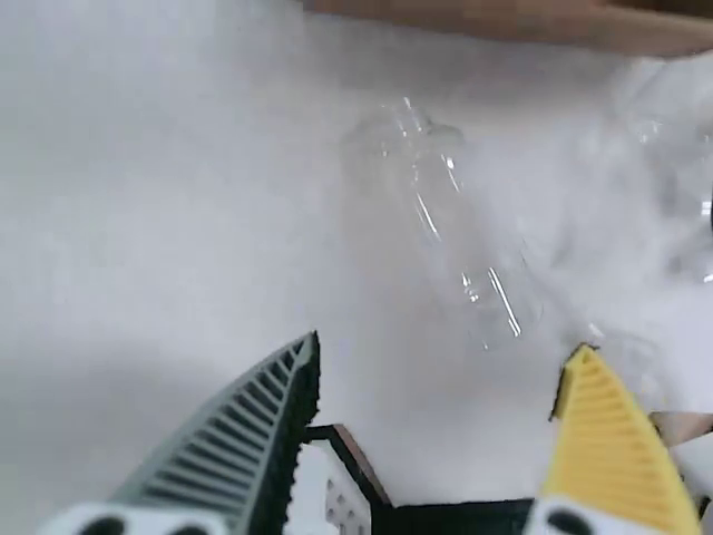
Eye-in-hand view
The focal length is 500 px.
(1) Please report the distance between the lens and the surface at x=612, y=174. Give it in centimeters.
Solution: 23.7 centimeters
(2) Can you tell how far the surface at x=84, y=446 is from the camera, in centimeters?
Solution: 25.1 centimeters
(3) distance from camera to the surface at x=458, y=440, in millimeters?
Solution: 263 millimeters
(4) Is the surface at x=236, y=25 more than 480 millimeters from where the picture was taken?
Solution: Nope
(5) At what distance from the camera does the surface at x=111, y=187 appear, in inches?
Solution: 8.8 inches
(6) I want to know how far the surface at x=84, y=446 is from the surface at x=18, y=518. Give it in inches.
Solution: 2.3 inches
